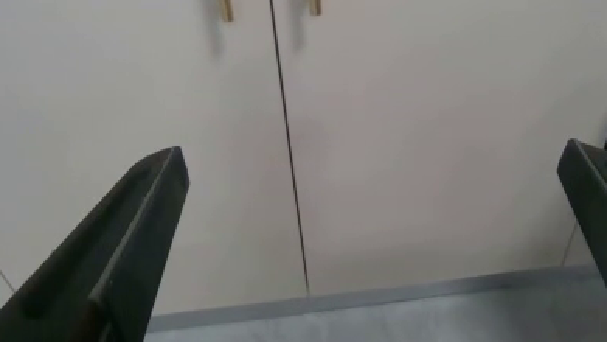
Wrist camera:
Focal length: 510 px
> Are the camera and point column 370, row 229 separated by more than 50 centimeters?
yes
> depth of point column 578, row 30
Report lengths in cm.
around 53 centimeters
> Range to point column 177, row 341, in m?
around 0.85 meters
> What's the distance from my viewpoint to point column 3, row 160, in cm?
around 56 centimeters
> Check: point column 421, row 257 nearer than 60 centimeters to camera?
no
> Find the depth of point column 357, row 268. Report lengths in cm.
around 74 centimeters
